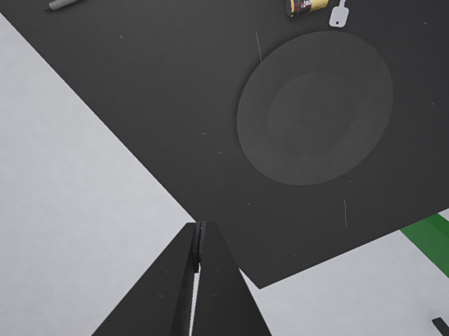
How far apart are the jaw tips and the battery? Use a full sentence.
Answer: Measured at the fingertips, my distance to the battery is 0.340 m.
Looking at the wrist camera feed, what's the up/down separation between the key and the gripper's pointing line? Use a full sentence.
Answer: To line the gripper up with the key in its own frame, it must move 0.148 m up.
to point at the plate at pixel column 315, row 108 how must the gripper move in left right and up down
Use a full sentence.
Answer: To line the gripper up with the plate, it should move 0.173 m right and 0.015 m up.
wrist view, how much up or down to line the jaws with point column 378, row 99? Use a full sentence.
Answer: In the wrist view, the vertical jog that puts the tool tip in line with point column 378, row 99 is 0.031 m up.
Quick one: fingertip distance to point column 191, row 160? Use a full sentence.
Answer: Right now, point column 191, row 160 is 0.332 m from the gripper tips.
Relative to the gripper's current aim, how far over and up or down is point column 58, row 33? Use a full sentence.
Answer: For the TCP to aim directly at point column 58, row 33, the required in-plane correction is 0.232 m left and 0.125 m up.
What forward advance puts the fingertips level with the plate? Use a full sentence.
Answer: The forward distance from the fingertips along the gripper's pointing direction to the plate is 0.304 m.
